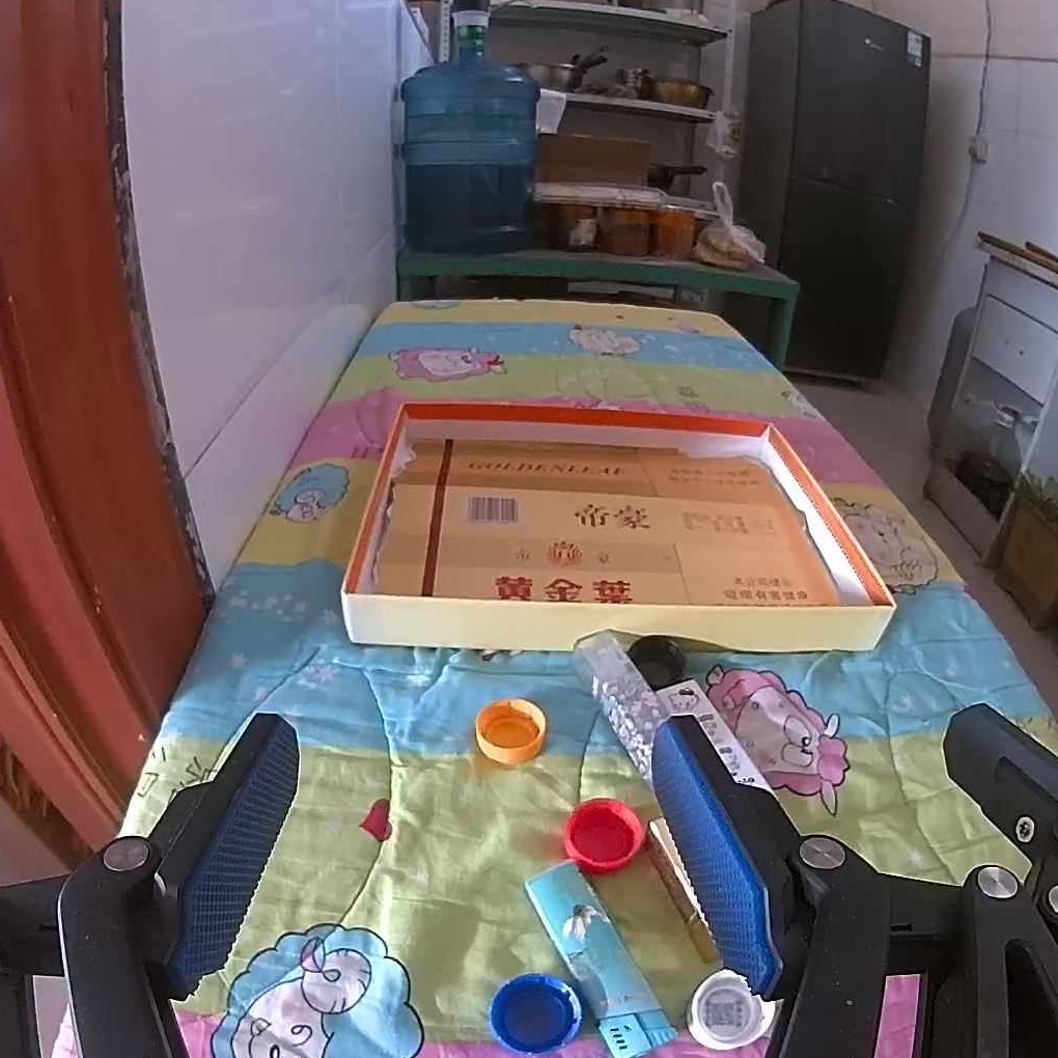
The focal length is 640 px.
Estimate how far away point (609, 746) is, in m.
0.280
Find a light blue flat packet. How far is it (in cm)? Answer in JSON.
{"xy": [595, 961], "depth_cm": 19.1}
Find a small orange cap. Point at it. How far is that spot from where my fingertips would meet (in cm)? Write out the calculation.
Where the fingertips would meet: at (479, 724), depth ≈ 13.1 cm
Small orange cap: at (511, 731), depth ≈ 28.2 cm
Forward = object depth - fingertip depth = 28.2 - 13.1 = 15.1 cm
Right of the fingertips ≈ 1.4 cm
Down from the fingertips ≈ 4.4 cm
Total distance = sqrt(forward^2 + right^2 + down^2) = sqrt(15.1^2 + 1.4^2 + 4.4^2) = 15.8 cm
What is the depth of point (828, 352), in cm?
209.6
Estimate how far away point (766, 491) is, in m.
0.452
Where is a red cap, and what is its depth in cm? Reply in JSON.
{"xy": [603, 835], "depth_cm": 24.0}
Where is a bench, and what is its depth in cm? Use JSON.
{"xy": [575, 343], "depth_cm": 72.4}
